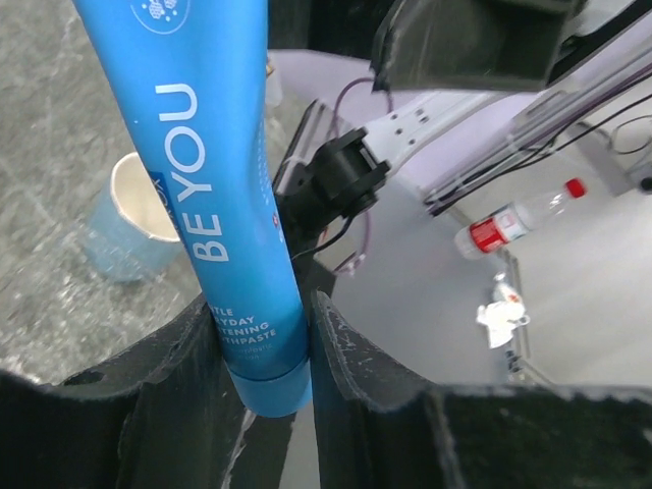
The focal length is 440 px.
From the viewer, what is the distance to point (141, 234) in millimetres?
312

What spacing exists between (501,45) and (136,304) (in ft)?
1.210

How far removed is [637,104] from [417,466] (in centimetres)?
82.7

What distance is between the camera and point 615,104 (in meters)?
0.696

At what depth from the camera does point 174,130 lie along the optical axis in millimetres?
87

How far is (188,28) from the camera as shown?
7.8 centimetres

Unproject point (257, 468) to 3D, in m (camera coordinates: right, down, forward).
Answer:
(-0.063, 0.205, 0.397)

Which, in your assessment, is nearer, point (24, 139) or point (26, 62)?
point (24, 139)

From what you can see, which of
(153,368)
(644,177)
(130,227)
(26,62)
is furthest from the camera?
(644,177)

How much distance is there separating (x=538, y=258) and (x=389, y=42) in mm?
1264

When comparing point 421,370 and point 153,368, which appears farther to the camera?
point 421,370

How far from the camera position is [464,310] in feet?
2.526

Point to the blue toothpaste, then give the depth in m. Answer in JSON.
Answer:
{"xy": [203, 153], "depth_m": 0.089}

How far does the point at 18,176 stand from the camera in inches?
15.02

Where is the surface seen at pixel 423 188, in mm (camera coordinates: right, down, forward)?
(186, -108, 873)

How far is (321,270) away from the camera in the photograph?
582 millimetres

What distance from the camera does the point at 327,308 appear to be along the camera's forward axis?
121 mm

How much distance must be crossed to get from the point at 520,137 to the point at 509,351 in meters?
0.368
